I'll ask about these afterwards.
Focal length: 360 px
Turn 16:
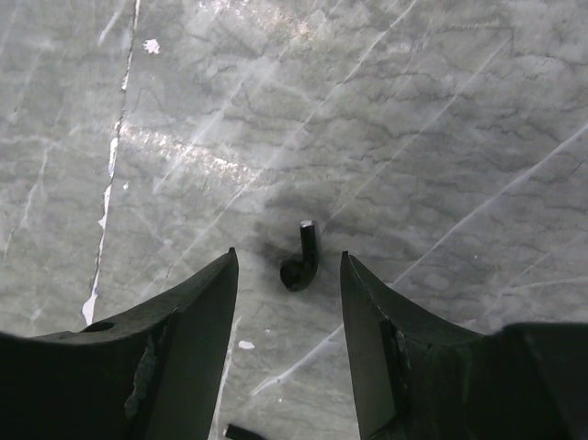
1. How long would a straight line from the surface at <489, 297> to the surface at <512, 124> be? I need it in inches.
2.9
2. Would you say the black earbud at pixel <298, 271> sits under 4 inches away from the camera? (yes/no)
No
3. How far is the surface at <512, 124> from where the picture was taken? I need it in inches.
5.2
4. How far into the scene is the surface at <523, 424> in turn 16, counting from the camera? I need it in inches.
1.3
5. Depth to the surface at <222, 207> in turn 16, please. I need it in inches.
6.3
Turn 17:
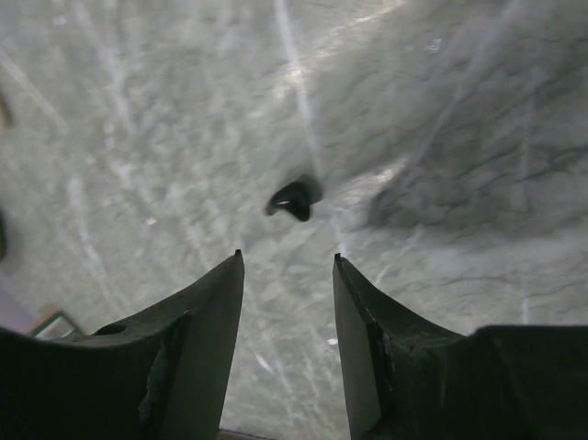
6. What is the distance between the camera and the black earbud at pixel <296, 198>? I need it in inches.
6.3
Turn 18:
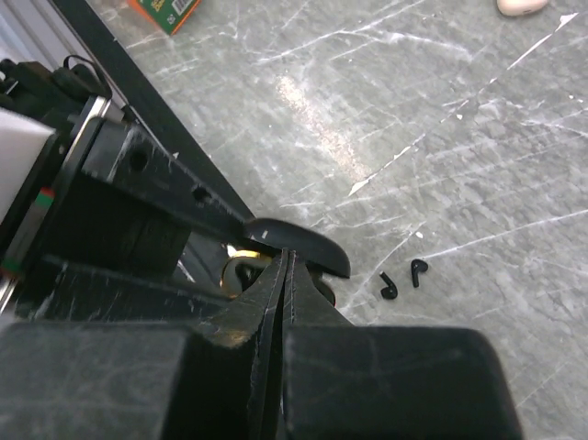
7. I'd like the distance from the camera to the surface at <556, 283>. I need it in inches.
15.1
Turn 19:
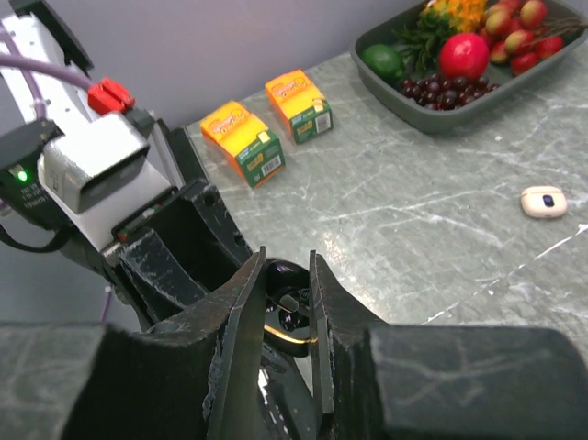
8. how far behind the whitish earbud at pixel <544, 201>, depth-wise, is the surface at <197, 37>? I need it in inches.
4.9
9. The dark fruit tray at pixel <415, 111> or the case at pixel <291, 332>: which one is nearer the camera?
case
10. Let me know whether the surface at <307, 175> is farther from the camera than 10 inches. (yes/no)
Yes
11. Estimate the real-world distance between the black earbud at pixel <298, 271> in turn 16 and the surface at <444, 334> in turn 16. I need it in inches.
3.6
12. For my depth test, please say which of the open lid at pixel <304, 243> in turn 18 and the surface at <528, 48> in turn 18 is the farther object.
surface at <528, 48> in turn 18
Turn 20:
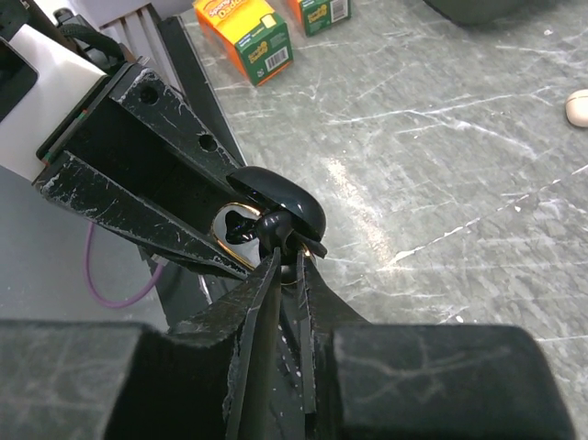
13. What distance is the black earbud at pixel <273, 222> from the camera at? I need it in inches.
5.8
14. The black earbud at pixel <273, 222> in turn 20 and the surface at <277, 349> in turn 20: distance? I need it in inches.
11.1
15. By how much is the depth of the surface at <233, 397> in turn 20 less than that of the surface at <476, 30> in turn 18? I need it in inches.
13.2
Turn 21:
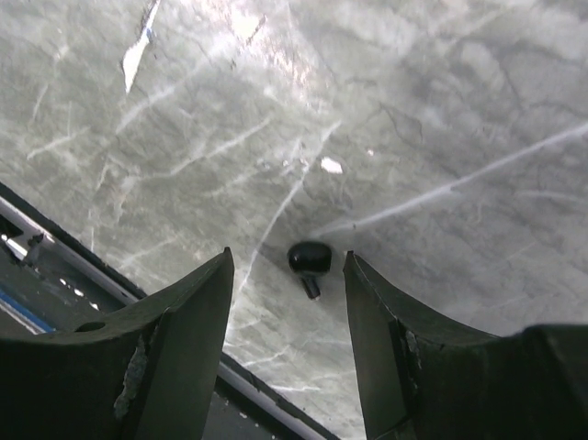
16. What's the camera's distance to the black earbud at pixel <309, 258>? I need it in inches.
5.8
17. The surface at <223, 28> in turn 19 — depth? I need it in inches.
23.9
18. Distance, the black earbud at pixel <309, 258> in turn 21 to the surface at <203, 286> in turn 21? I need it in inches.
2.1
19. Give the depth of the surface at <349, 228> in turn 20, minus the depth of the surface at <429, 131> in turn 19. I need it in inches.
-6.2
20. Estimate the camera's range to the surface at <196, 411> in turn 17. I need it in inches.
3.3
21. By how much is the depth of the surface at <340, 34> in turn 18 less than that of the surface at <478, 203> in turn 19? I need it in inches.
3.2
